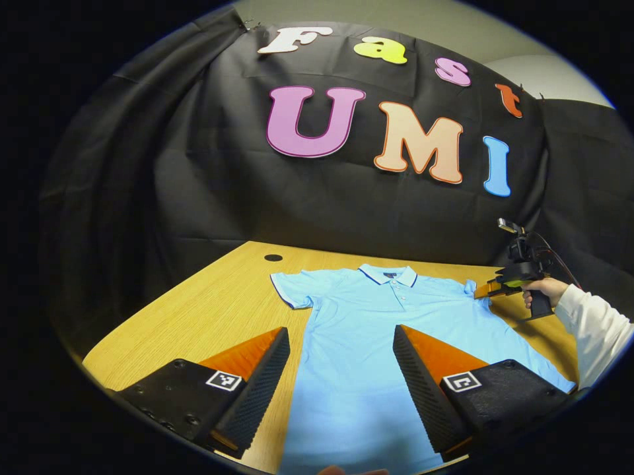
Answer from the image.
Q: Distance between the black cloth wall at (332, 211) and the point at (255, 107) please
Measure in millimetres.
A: 525 millimetres
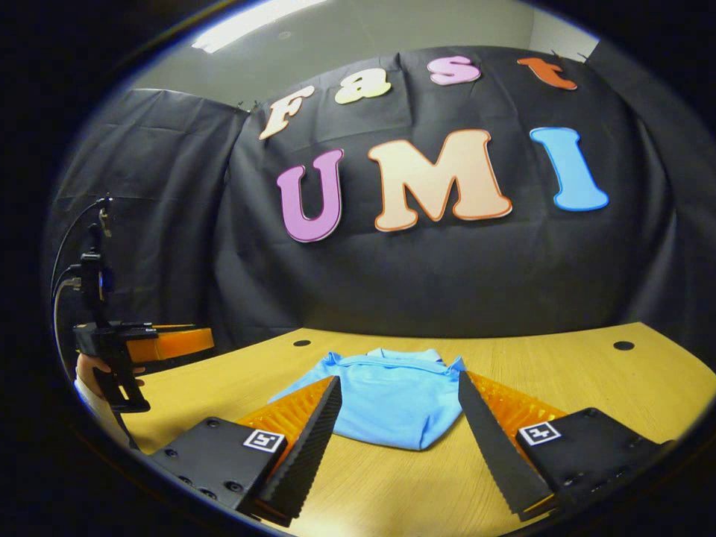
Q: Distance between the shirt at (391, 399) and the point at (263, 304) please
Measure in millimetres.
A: 691 millimetres
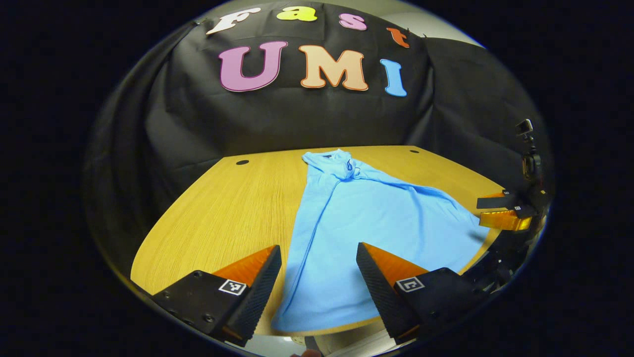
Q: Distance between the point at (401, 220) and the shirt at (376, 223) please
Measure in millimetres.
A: 52 millimetres
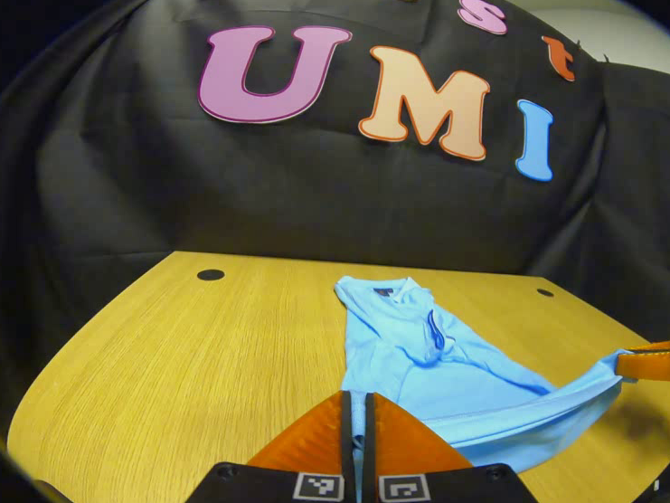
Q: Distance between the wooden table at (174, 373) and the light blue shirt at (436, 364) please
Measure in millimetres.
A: 314 millimetres
